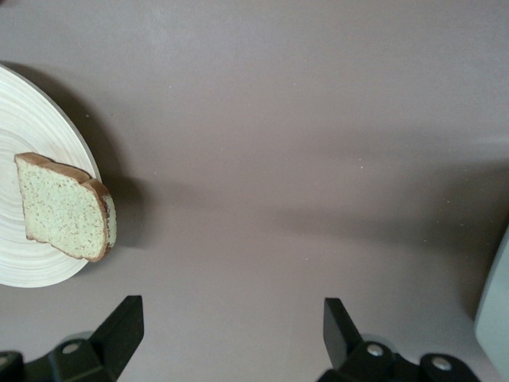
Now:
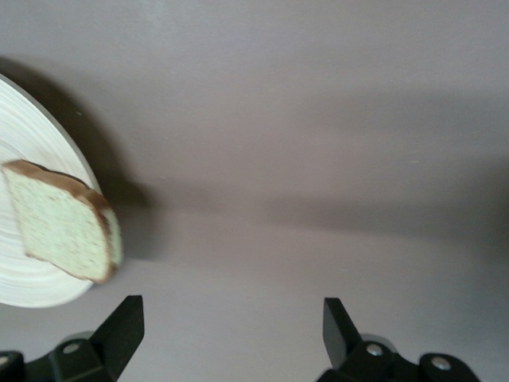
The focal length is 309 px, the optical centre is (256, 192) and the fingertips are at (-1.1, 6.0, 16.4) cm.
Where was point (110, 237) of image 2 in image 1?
[107, 219]
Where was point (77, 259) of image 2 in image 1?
[76, 240]
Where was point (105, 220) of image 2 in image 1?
[105, 204]
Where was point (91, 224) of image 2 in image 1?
[92, 207]
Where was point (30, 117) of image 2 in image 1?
[47, 116]
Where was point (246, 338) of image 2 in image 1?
[222, 323]
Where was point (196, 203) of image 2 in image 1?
[184, 198]
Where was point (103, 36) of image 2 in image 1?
[114, 54]
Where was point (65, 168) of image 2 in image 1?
[72, 160]
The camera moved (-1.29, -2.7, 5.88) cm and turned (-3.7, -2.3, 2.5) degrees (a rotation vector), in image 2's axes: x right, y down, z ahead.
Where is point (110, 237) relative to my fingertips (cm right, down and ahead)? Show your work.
Same point in image 1: (107, 219)
Lens distortion: small
With the camera's turn undone = (107, 219) rotated by (3.7, 2.3, -2.5) degrees = (123, 205)
Disparity in y = 205 - 237 = -32 px
Pixels from centre = 205 - 192 = 13 px
Depth = (focal length * move down - pixels from centre * move ahead) / disparity = (309 * (-2.7) - 13 * 5.88) / (-32) = (-834.3 - 76.44) / (-32) = -910.74 / (-32) = 28.5 cm
Right of the camera ~ -13.6 cm
Down from the camera ~ 4.2 cm
Offset = (right, down, depth) - fingertips = (-13.6, 4.2, 28.5) - (-1.1, 6.0, 16.4) = (-12.5, -1.8, 12.1) cm
Would closing now pinch that exact spot? no
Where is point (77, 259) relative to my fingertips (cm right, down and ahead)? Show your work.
Same point in image 1: (76, 240)
Lens distortion: small
With the camera's turn undone = (76, 240) rotated by (3.7, 2.3, -2.5) degrees = (95, 226)
Disparity in y = 226 - 259 = -33 px
Pixels from centre = 226 - 192 = 34 px
Depth = (focal length * move down - pixels from centre * move ahead) / disparity = (309 * (-2.7) - 34 * 5.88) / (-33) = (-834.3 - 199.92) / (-33) = -1034.22 / (-33) = 31.3 cm
Right of the camera ~ -18.4 cm
Down from the camera ~ 6.9 cm
Offset = (right, down, depth) - fingertips = (-18.4, 6.9, 31.3) - (-1.1, 6.0, 16.4) = (-17.3, 0.9, 14.9) cm
Would closing now pinch that exact spot? no
